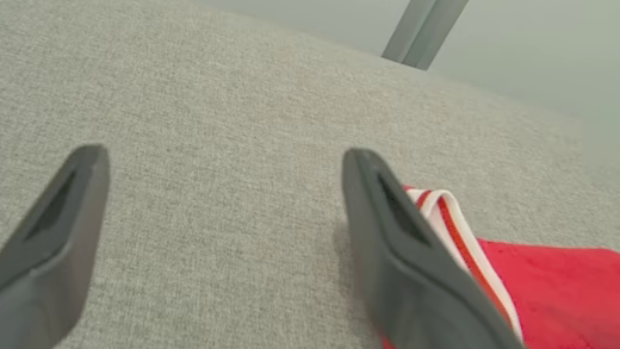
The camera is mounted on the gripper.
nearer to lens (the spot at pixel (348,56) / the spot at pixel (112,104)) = spot at pixel (112,104)
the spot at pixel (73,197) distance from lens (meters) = 0.09
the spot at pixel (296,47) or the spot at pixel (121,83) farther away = spot at pixel (296,47)
